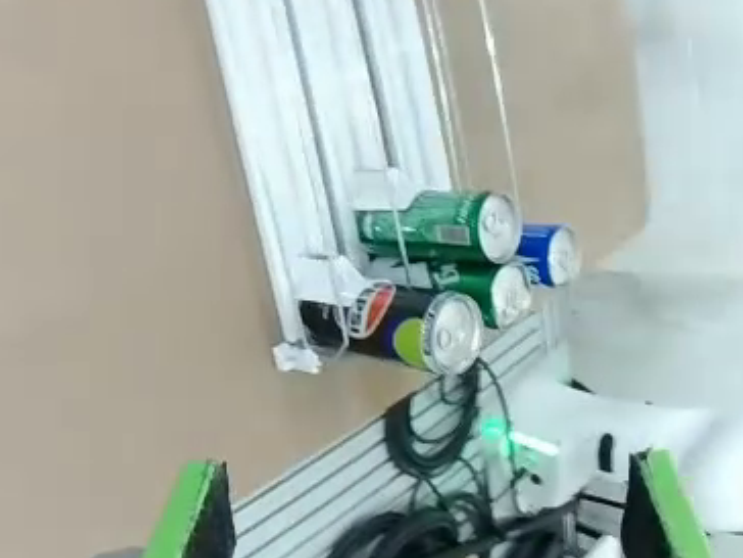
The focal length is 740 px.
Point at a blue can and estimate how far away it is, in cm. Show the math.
Location: (548, 250)
Edges: (549, 225), (549, 285)
Apparent size = 285 - 225 = 60 px
Physical size ≈ 4.7 cm
Distance = focal length × physical size / apparent size = 740 × 4.7 / 60 = 58.0 cm
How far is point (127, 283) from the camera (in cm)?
48.0
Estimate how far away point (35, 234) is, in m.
0.436
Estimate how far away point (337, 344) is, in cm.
53.4
